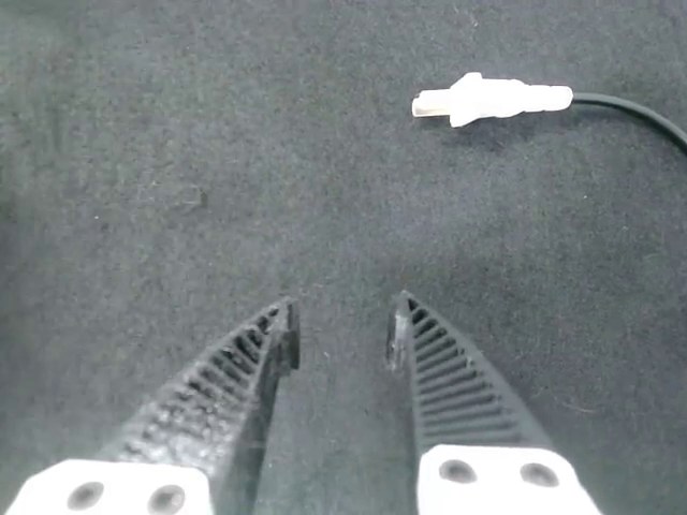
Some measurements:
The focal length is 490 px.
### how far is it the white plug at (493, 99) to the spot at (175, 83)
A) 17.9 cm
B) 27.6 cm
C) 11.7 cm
C

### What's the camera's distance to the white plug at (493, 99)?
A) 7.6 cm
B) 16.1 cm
B

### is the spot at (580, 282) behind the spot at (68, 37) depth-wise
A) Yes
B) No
B

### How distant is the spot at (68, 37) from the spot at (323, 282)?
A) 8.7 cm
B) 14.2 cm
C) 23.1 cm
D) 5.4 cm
B

